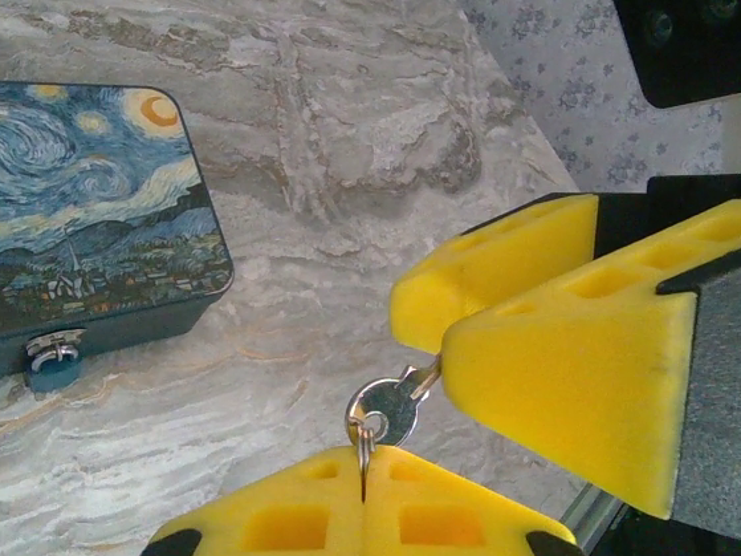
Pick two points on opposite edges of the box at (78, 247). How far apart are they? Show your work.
True size ≈ 15.0 cm
Opposite edges: (78, 85), (78, 372)
Size in pixels = 372 − 85 = 287 px
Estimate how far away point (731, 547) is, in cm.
35.5
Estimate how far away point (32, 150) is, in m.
0.245
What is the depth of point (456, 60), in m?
0.612
